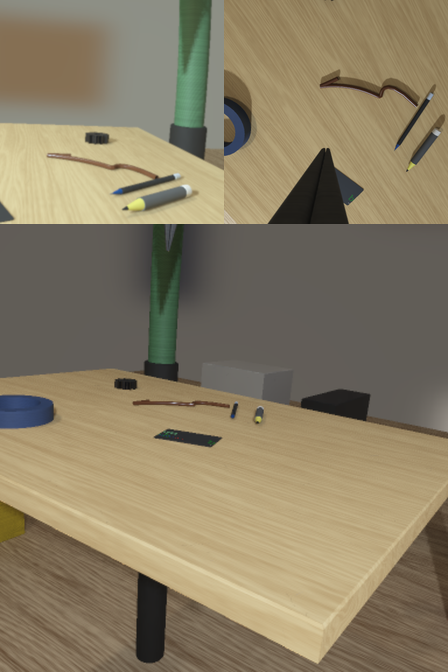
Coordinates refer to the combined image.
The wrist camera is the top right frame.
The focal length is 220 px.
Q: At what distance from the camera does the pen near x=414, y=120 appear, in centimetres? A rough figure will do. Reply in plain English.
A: In camera coordinates, the pen near x=414, y=120 has a depth of 38 cm.
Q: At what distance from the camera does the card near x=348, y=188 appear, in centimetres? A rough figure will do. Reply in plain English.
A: In camera coordinates, the card near x=348, y=188 has a depth of 45 cm.
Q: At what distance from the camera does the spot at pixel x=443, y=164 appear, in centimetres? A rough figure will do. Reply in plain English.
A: In camera coordinates, the spot at pixel x=443, y=164 has a depth of 41 cm.
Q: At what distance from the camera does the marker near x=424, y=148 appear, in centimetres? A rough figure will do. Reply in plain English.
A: In camera coordinates, the marker near x=424, y=148 has a depth of 39 cm.
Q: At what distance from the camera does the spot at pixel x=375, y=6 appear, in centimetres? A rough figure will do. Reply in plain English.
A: In camera coordinates, the spot at pixel x=375, y=6 has a depth of 34 cm.
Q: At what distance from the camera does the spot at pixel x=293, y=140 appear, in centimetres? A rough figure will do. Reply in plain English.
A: In camera coordinates, the spot at pixel x=293, y=140 has a depth of 43 cm.
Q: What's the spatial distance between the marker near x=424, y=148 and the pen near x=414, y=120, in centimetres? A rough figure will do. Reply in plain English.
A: The pen near x=414, y=120 lies at a distance from the marker near x=424, y=148 of about 6 cm.
